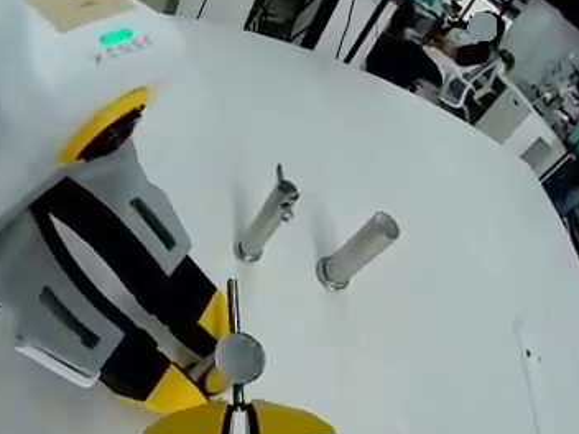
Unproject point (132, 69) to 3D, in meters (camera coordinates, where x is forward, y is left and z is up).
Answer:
(0.063, 0.031, 0.032)

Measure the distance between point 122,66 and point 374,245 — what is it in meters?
0.172

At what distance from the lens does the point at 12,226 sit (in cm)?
8.1

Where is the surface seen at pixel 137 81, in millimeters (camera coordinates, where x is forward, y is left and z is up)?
(67, 31, 30)

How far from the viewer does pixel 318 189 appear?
0.294m

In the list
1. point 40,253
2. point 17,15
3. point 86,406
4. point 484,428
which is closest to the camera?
point 17,15

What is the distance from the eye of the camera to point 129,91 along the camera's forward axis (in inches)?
2.59

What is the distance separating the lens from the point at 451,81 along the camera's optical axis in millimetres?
2165

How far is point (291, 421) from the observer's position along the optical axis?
88 millimetres

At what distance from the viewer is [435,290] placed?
29.2 cm

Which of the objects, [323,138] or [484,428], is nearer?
[484,428]

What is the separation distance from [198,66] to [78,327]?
315mm

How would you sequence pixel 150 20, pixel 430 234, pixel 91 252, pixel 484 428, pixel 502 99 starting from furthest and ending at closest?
1. pixel 502 99
2. pixel 430 234
3. pixel 484 428
4. pixel 91 252
5. pixel 150 20

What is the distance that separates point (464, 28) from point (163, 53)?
8.687 feet

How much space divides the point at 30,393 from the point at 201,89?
0.290m

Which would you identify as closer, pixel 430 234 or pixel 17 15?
pixel 17 15

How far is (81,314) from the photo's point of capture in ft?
0.315

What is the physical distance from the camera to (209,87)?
32.1 cm

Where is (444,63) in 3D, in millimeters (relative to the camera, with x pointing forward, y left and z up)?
(2056, -1099, 1046)

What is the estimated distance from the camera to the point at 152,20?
0.220 feet

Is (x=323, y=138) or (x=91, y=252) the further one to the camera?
(x=323, y=138)

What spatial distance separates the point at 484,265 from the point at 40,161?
422 mm

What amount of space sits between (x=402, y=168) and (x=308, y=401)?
0.290m
